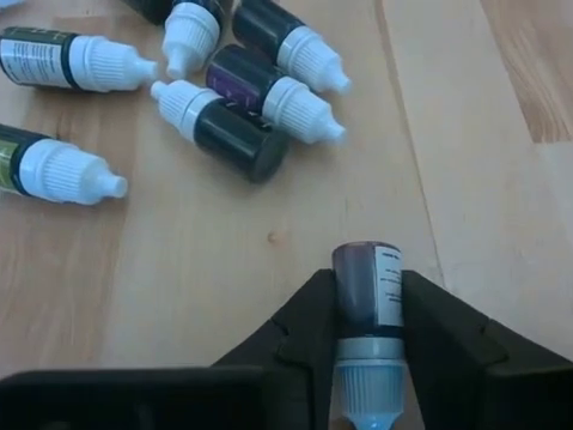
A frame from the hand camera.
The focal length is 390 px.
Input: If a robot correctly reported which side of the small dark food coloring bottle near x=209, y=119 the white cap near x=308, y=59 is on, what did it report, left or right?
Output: right
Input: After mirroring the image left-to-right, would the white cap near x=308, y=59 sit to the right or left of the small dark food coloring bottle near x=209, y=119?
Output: left
